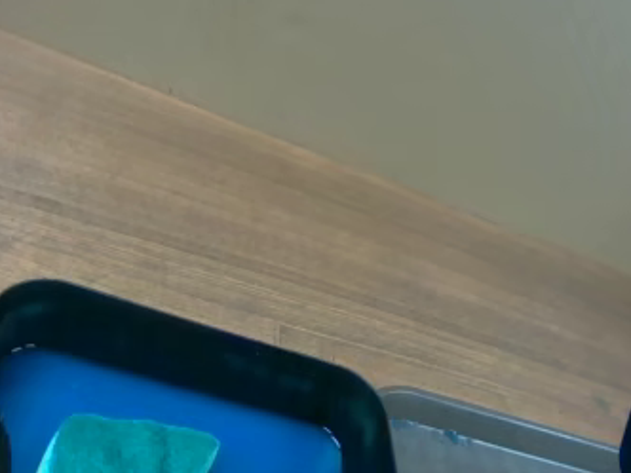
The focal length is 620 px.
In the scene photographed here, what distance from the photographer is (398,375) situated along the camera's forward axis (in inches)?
15.83

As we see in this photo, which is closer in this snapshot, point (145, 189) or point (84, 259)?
point (84, 259)

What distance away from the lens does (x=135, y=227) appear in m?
0.407

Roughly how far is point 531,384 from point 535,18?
12.96 inches

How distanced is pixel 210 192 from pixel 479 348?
9.35 inches

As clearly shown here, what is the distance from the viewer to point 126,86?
1.853 feet

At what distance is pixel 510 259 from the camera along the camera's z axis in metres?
0.622

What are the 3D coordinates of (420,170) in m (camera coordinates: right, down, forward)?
(0.110, -0.070, 0.645)

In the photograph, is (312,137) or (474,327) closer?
(474,327)

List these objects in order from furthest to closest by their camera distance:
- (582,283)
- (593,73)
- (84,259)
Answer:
(582,283)
(593,73)
(84,259)

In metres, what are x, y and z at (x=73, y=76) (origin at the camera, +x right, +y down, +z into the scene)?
(-0.212, -0.140, 0.535)

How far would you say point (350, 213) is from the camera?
0.553m

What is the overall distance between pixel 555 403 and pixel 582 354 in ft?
0.319

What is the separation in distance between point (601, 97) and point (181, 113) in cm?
41.1

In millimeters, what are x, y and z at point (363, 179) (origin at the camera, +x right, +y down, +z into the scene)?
(49, -58, 623)

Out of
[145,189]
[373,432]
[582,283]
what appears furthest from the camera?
[582,283]

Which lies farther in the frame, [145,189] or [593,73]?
[593,73]

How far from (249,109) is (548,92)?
294mm

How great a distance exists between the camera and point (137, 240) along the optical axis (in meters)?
0.396

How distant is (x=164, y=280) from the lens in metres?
0.378

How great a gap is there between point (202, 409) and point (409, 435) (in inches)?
4.90

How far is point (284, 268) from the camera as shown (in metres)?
0.441

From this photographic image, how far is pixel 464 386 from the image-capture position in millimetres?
421
